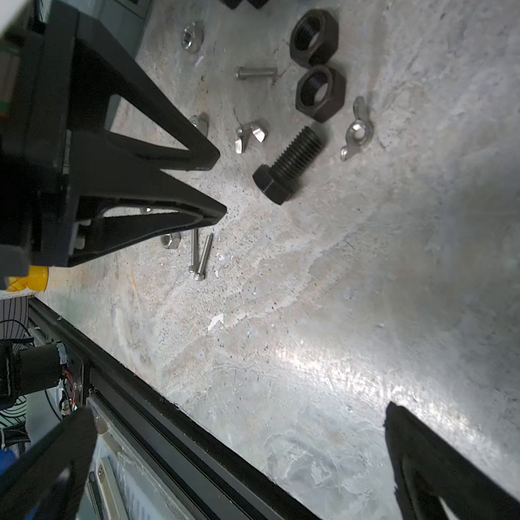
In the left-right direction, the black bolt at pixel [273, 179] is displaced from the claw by 2.2 cm right.
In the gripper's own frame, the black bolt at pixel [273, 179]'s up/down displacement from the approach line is 5.1 cm up.
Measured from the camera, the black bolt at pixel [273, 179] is 16.6 cm away.
